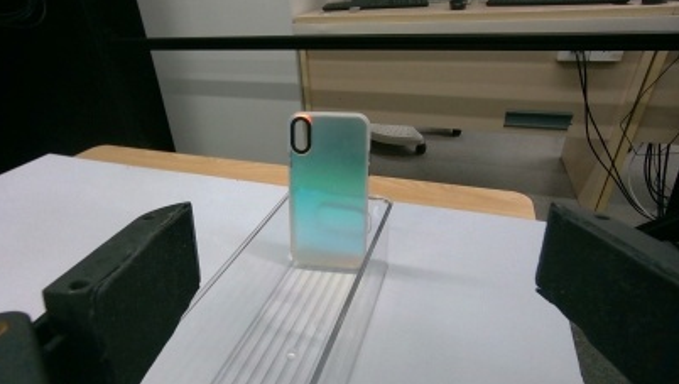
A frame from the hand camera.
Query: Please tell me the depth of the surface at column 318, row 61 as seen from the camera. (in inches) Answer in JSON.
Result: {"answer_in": 58.2}
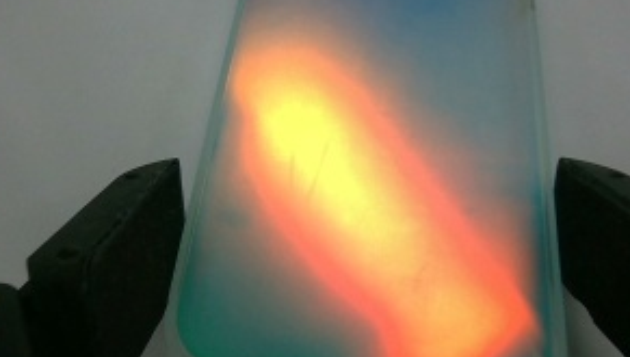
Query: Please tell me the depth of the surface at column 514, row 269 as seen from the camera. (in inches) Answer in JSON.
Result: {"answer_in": 3.5}
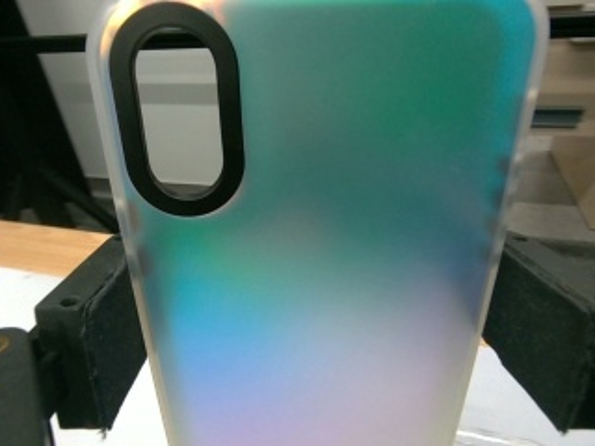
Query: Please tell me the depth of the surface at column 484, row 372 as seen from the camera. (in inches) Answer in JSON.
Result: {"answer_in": 12.0}
